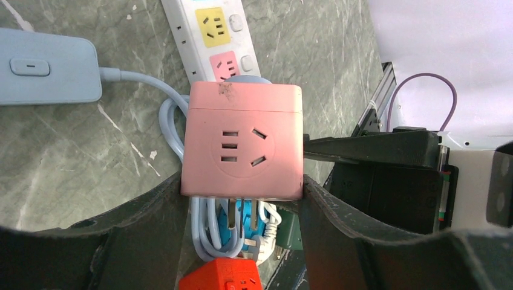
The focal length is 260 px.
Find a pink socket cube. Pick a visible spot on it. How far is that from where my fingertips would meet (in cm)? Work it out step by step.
Where the fingertips would meet: pixel (245, 177), depth ≈ 14.9 cm
Pink socket cube: pixel (242, 151), depth ≈ 12.2 cm
Forward = object depth − fingertip depth = 12.2 − 14.9 = -2.7 cm
Right of the fingertips ≈ 0.0 cm
Down from the fingertips ≈ -1.5 cm
Distance = √(forward² + right² + down²) = √((-2.7)² + 0.0² + (-1.5)²) = 3.1 cm
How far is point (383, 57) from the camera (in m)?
0.70
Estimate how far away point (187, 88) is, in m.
0.27
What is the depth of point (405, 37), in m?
0.65
